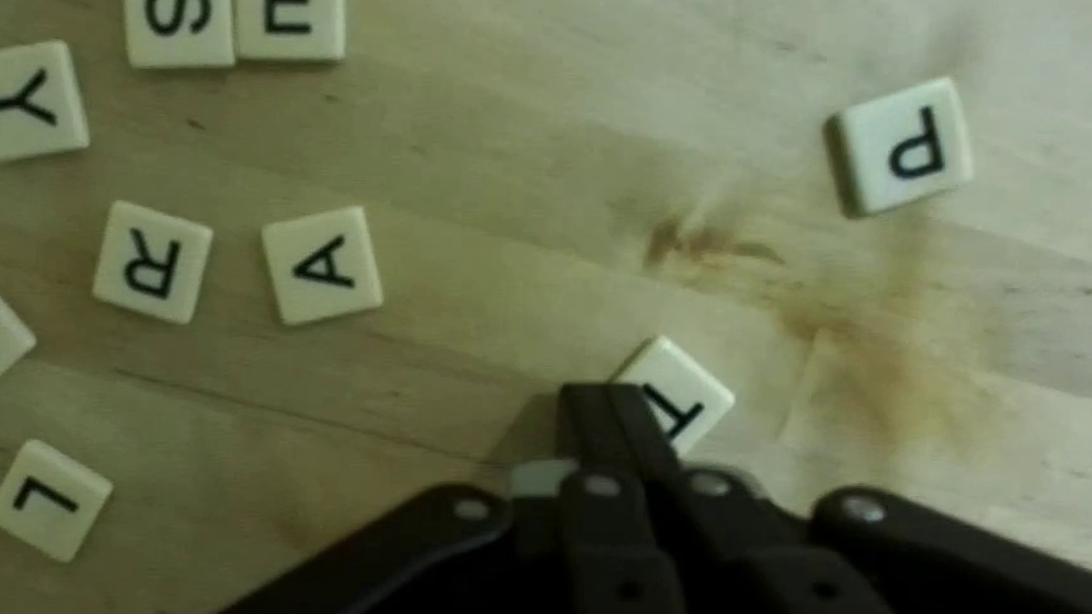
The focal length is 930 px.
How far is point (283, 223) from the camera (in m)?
0.168
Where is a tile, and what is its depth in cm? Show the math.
Location: (322, 265)
Edges: (269, 278), (374, 255)
Span in pixels = sqrt((374 - 269)**2 + (278 - 255)**2) = 107 px
Physical span ~ 2.0 cm
Depth = focal length * physical span / span in pixels = 930 * 2.0 / 107 = 17.4 cm
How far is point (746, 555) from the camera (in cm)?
10.4
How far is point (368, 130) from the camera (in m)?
0.167
